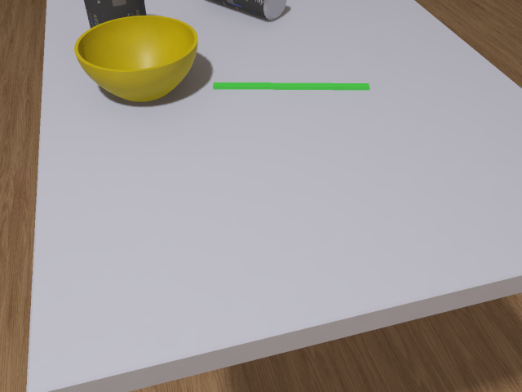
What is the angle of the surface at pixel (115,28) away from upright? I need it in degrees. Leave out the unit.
11
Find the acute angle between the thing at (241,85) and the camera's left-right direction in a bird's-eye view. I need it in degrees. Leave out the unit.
1
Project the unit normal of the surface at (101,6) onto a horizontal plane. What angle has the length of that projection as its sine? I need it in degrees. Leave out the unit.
90
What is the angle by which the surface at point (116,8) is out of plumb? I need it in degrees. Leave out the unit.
0
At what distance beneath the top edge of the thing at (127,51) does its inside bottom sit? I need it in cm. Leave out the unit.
5.5
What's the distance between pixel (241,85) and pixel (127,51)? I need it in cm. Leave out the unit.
15.2
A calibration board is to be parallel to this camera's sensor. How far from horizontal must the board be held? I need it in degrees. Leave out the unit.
48
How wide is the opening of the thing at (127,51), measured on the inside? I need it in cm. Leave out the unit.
13.1
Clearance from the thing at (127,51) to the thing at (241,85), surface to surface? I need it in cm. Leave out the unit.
3.4
